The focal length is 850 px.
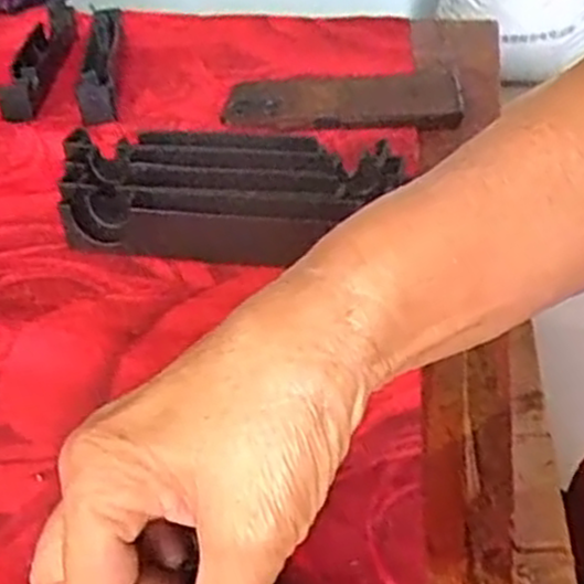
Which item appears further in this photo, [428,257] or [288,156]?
[288,156]

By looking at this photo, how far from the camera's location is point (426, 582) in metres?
0.284

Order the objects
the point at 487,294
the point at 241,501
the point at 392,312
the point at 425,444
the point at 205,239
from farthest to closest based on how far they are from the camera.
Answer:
the point at 205,239
the point at 425,444
the point at 487,294
the point at 392,312
the point at 241,501

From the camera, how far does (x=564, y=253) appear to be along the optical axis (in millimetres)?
284

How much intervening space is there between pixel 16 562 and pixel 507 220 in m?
0.204

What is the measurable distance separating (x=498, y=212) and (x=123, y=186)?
0.831 feet

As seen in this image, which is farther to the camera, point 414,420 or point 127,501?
point 414,420

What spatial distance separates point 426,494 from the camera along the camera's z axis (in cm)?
31.3

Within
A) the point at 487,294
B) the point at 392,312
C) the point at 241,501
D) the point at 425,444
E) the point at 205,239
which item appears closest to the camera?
the point at 241,501

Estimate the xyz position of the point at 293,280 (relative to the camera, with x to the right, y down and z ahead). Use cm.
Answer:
(0.0, -0.3, 25.2)

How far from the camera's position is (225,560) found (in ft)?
0.747

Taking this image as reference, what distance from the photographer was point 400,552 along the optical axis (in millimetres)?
293

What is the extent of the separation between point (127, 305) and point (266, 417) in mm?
205

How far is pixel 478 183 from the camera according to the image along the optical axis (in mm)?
272

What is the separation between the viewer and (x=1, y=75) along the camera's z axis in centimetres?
65.5

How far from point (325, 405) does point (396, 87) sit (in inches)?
16.00

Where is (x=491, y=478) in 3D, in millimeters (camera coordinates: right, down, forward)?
(73, 69, 316)

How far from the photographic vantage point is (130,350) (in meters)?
0.386

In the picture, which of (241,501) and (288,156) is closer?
(241,501)

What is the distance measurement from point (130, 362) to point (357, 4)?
2.136 metres

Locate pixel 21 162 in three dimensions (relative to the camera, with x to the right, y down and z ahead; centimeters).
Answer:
(-17.6, -8.4, 54.6)

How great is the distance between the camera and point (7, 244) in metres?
0.468

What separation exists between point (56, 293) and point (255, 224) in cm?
10.8
